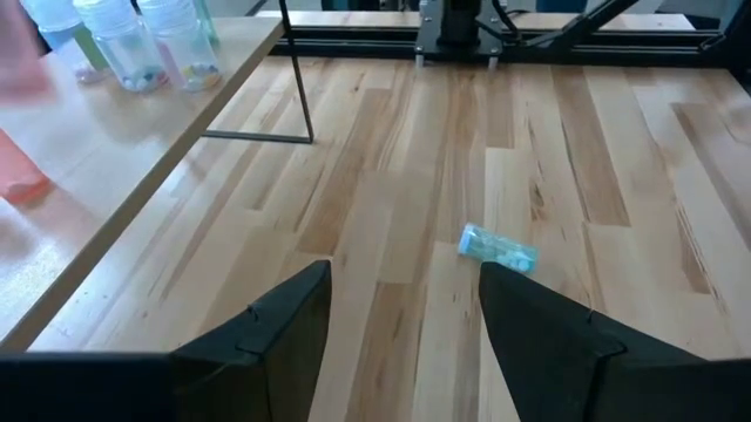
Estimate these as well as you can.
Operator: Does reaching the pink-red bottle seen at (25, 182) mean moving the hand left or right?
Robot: left
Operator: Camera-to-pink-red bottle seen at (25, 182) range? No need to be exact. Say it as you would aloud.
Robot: eight inches
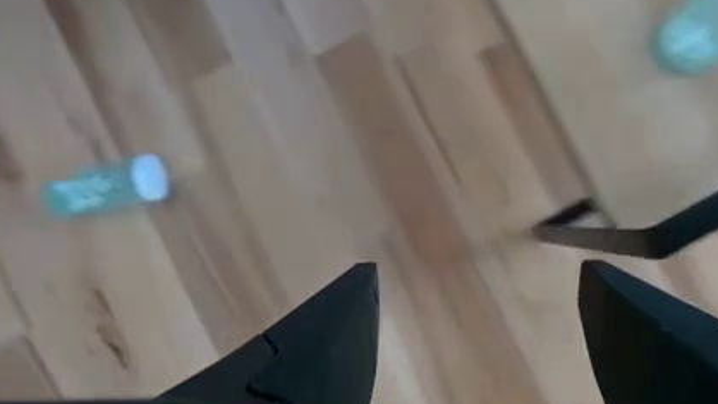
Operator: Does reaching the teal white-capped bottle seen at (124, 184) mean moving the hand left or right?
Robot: left
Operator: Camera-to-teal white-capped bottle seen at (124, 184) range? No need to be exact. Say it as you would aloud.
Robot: thirteen inches
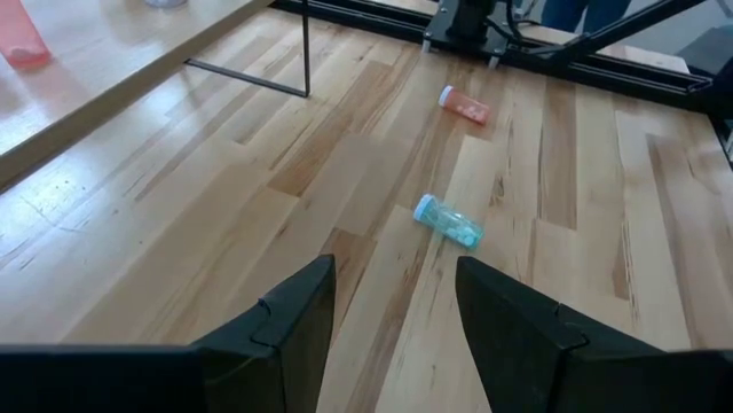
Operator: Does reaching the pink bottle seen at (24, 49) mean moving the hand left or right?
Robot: left
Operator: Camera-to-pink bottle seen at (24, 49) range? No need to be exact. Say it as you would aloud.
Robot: nine inches
